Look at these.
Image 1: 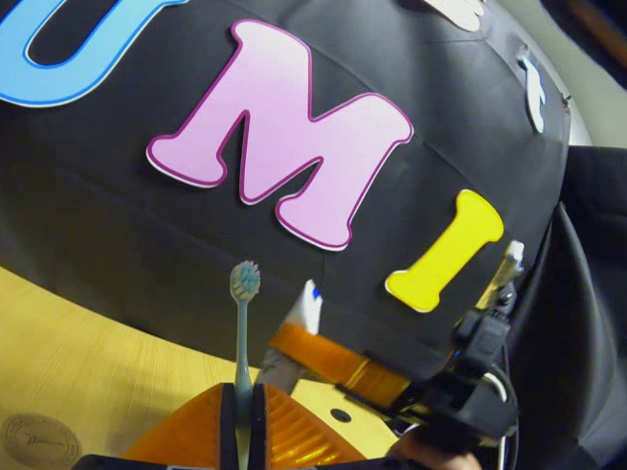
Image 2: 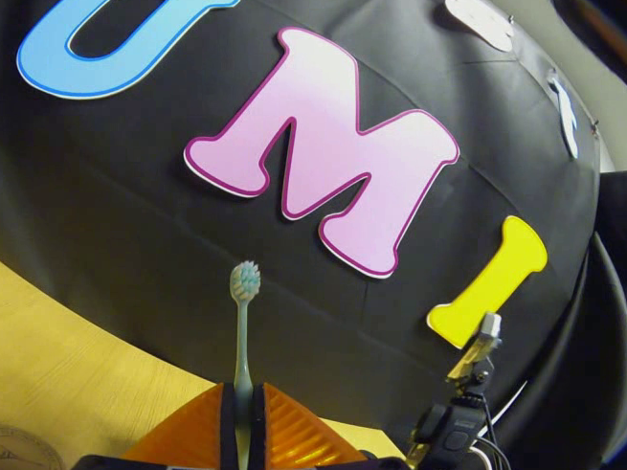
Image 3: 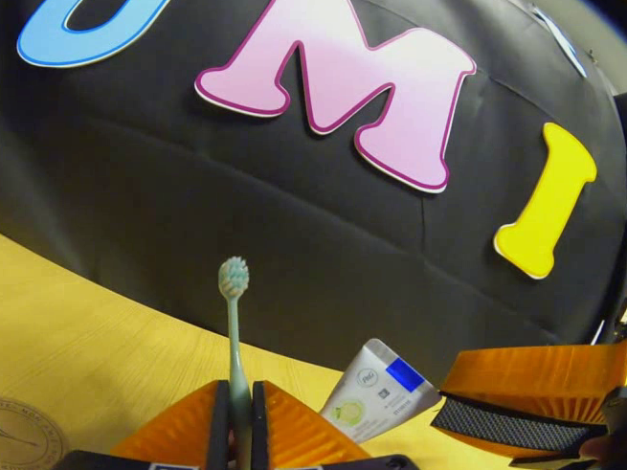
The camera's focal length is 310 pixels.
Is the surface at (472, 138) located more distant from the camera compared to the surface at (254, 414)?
Yes.
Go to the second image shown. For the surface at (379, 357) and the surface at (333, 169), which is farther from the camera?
The surface at (379, 357), it's more distant.
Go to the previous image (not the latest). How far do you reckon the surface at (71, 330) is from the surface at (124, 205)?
Approximately 25.5 centimetres.
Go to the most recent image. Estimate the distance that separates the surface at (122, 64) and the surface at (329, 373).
Somewhere around 61.8 centimetres.
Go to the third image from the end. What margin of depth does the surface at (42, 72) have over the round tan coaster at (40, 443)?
Just about 10.2 centimetres.
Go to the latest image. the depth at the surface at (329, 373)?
The camera is 45.4 centimetres from the surface at (329, 373).
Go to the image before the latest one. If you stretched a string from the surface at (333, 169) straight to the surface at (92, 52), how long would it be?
~40.9 centimetres
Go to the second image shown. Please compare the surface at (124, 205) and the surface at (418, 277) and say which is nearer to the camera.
The surface at (124, 205) is the nearer one.
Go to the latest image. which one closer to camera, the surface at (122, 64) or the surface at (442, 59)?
The surface at (122, 64) is in front.
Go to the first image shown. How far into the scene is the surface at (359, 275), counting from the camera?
57.3 centimetres.
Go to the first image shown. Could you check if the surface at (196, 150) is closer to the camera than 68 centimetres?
Yes.
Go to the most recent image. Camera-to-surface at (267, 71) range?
I'd say 33.8 centimetres.
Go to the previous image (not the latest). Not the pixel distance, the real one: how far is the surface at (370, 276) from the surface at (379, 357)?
It's about 19.2 centimetres.
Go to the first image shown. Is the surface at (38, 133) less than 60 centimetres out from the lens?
Yes.
